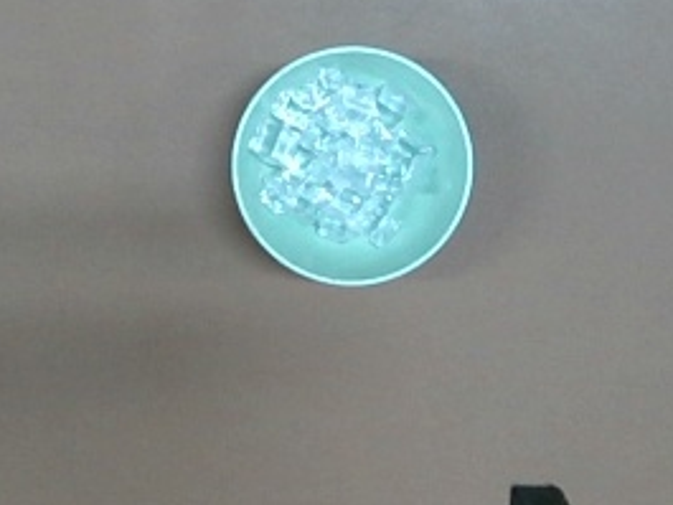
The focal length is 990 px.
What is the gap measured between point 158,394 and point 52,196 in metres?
0.141

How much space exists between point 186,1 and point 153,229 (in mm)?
141

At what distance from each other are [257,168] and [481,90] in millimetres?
144

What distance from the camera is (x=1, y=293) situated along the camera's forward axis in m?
0.610

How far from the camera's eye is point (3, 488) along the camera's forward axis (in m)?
0.635

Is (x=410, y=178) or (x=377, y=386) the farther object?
(x=377, y=386)

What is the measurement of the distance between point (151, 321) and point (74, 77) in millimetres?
158

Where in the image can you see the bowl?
(354, 168)

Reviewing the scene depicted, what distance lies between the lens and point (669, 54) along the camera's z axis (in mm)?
592

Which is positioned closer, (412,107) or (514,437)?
(412,107)

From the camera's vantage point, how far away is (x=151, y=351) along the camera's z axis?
619 millimetres

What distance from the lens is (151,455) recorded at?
0.633m

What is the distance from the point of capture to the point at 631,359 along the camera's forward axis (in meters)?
0.627

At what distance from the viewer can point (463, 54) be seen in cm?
58.9

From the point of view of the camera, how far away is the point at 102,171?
597 millimetres

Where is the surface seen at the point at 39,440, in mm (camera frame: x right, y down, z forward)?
(-189, 118, 629)

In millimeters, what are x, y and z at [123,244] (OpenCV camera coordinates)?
(-133, -5, 606)
